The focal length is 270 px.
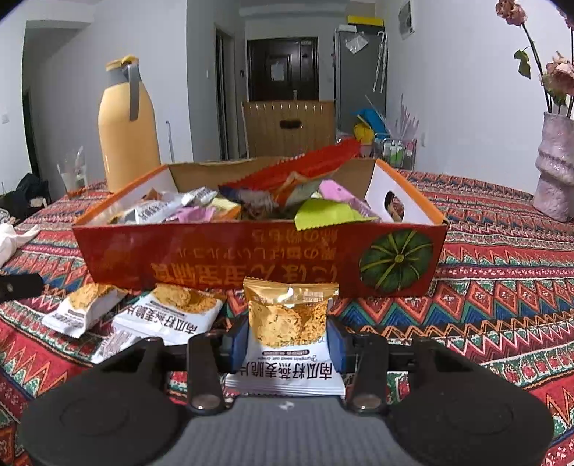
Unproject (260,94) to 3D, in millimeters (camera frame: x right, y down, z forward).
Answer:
(-450, -2401, 4301)

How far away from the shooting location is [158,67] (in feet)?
7.224

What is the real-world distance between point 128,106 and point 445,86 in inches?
60.02

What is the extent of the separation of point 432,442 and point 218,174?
1.335 feet

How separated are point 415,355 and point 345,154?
14.4 centimetres

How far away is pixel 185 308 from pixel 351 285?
0.124 m

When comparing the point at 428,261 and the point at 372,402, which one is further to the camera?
the point at 428,261

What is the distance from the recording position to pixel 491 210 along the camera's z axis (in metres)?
0.405

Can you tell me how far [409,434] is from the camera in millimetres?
38

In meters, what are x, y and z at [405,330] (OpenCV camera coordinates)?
(0.087, 0.070, 0.178)

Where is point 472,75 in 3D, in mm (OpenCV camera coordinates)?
(841, -751, 885)

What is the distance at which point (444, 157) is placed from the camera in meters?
1.316

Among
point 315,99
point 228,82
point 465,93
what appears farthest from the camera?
point 315,99

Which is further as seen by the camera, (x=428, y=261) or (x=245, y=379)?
(x=428, y=261)

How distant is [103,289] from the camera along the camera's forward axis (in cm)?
19.9

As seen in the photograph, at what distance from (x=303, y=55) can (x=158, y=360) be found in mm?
4900

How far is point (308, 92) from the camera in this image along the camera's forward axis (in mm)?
4210

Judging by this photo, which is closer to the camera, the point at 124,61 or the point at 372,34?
the point at 124,61

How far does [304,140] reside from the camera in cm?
109.6

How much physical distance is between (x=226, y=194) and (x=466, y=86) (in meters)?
1.385

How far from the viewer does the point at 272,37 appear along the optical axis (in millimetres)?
3751

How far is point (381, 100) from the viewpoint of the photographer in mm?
2584

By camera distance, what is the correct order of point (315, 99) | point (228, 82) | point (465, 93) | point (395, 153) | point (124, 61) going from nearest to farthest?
point (124, 61) → point (465, 93) → point (395, 153) → point (228, 82) → point (315, 99)
